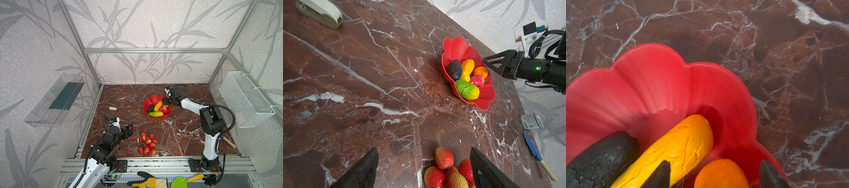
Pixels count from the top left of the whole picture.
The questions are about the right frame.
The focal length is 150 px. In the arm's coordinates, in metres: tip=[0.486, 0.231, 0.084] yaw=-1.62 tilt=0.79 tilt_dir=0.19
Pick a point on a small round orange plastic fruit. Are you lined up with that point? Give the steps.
Small round orange plastic fruit: at (722, 184)
Spot straight below the gripper: (718, 160)
Gap right in the image ≈ 0.004 m
Gap up in the image ≈ -0.014 m
Image right, in the arm's axes = (cos(yaw), sin(yaw)) = (cos(-1.62), sin(-1.62)) = (-0.049, -0.999)
Image up, in the arm's axes = (-sin(yaw), cos(yaw)) = (0.999, -0.049)
Move = gap right × image right + gap up × image up = 0.004 × (-0.049, -0.999) + (-0.014) × (0.999, -0.049) = (-0.014, -0.003) m
Goal = tip + move = (0.486, 0.231) + (-0.014, -0.003) = (0.472, 0.228) m
Distance to move = √((-0.014)² + (-0.003)²) = 0.014 m
Lined up (within 0.02 m)? 0.014 < 0.02, so yes
